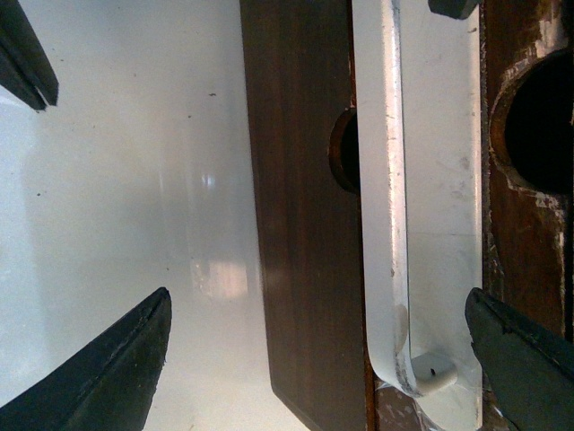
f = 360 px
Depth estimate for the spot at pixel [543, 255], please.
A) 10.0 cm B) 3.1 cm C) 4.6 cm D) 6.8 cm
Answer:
A)
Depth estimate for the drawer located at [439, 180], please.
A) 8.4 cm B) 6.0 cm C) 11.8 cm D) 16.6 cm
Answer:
C)
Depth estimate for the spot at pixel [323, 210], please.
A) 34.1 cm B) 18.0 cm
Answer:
B)
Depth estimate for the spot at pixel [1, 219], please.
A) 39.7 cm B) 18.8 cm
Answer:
B)
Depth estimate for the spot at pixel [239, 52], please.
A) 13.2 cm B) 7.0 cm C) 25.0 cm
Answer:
C)
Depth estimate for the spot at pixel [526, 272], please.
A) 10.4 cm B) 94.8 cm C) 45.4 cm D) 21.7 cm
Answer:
A)
